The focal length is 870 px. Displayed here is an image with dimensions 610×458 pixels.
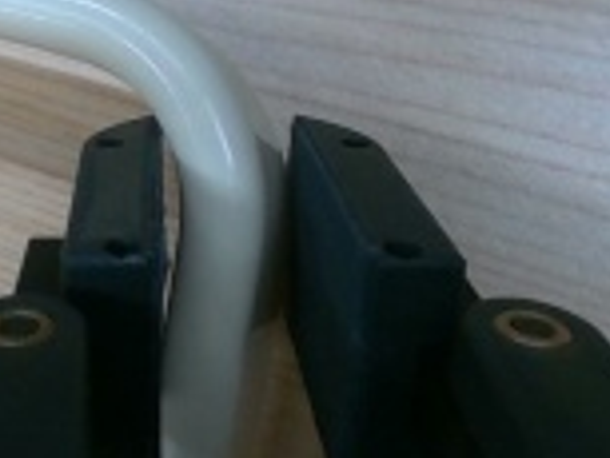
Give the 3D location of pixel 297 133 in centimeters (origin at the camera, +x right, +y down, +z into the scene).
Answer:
(-0.1, -1.1, 9.7)

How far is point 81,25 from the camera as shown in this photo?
0.091 metres

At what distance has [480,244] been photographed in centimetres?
12.2

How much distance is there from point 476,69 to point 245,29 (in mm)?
33

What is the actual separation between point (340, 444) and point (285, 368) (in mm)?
20

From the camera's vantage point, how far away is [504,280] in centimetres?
12.1

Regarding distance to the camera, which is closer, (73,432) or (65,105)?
(73,432)

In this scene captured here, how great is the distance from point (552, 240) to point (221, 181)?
0.052 meters

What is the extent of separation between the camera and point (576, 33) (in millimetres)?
126

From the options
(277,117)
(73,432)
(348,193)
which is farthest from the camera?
(277,117)

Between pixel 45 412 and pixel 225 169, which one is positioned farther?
pixel 225 169

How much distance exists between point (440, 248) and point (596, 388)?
0.016 metres

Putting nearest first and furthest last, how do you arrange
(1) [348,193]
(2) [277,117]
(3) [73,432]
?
(3) [73,432] → (1) [348,193] → (2) [277,117]

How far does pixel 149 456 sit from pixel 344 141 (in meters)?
0.039

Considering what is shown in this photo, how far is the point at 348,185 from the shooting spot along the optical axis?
85 millimetres

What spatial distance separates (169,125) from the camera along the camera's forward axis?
0.300 ft

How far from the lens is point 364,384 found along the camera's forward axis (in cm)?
7.9

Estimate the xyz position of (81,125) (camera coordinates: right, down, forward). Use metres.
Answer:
(-0.034, -0.016, 0.127)

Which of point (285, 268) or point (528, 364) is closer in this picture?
point (528, 364)

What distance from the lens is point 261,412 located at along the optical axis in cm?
9.8

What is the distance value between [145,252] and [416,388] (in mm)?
26

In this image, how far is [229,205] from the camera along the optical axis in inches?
3.55

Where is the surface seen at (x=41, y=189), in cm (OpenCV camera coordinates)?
(-3.9, -0.6, 12.5)
